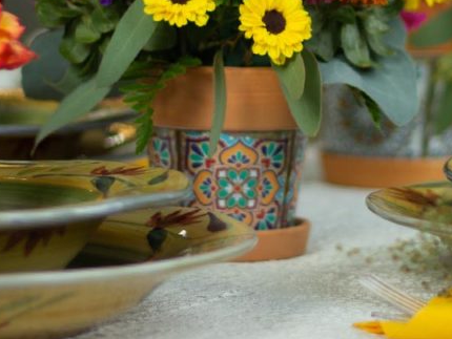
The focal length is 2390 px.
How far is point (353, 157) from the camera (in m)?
1.602
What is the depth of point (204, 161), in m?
1.337
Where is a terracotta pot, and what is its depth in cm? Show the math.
Pixel: (239, 153)
Edge pixels: (183, 73), (302, 252)
Apparent span = sqrt((302 - 183)**2 + (252 - 73)**2) = 215 px
True span ~ 12.0 cm
Distance from the camera = focal length * true span / apparent span = 2390 * 12.0 / 215 = 133.4 cm
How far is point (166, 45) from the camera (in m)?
1.325
